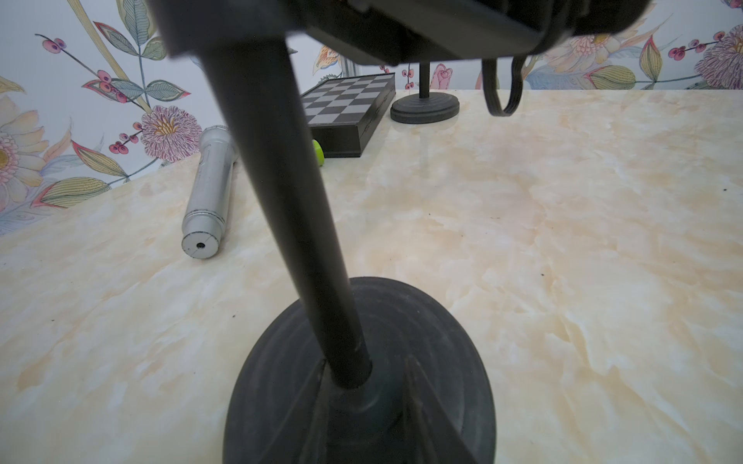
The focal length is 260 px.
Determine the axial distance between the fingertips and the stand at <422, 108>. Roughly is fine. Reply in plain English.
That'd be 379 mm.
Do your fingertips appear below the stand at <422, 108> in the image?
Yes.
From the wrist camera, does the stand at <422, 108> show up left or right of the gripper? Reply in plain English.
For the stand at <422, 108>, it's right.
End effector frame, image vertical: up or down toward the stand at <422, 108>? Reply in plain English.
Looks like up.
